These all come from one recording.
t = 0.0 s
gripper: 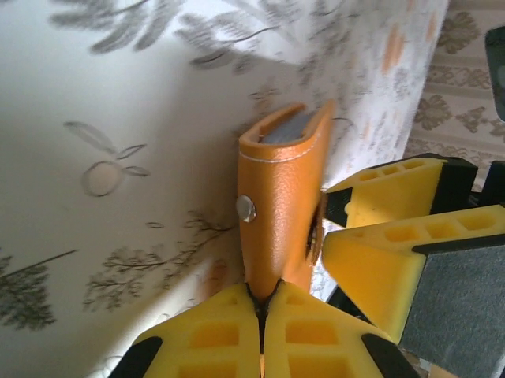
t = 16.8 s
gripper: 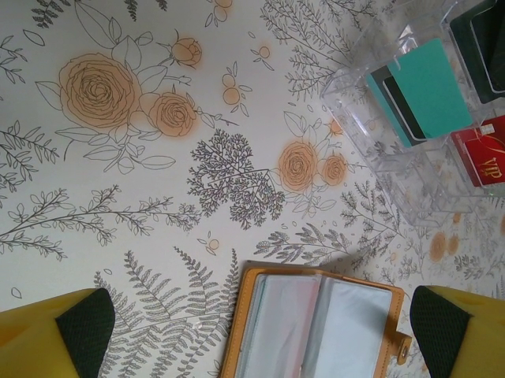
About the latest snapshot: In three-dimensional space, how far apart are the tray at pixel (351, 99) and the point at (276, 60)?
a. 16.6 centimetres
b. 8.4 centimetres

b

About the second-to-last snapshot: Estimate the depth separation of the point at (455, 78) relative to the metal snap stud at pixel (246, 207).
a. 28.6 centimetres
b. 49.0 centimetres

b

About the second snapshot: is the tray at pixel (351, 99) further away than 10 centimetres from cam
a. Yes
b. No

a

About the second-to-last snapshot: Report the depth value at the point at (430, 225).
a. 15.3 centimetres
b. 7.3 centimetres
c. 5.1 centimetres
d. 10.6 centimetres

d

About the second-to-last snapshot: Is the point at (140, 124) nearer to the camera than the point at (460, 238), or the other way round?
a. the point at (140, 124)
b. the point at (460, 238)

a

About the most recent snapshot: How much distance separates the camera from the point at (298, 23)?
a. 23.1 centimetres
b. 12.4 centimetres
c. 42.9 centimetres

a

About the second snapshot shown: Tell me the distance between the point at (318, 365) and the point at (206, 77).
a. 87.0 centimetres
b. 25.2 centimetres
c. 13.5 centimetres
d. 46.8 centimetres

b

